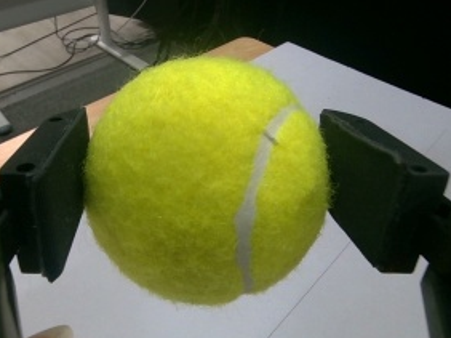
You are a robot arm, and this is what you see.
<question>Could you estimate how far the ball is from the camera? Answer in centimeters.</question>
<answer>8.2 centimeters</answer>
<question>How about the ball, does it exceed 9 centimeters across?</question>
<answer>No</answer>
